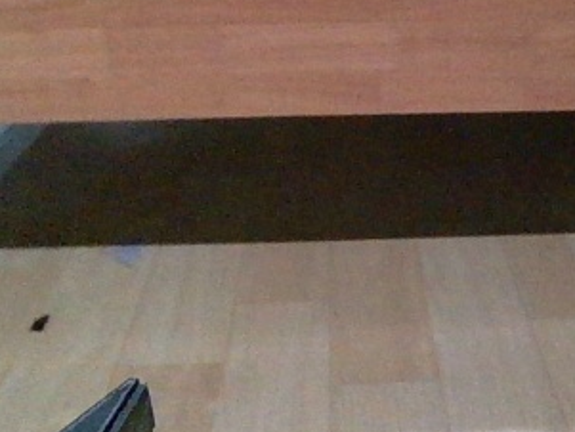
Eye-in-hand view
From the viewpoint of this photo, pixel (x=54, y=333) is 104.3 cm away.
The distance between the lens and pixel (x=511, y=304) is 100.7 cm.
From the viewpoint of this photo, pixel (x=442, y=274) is 108.0 cm away.
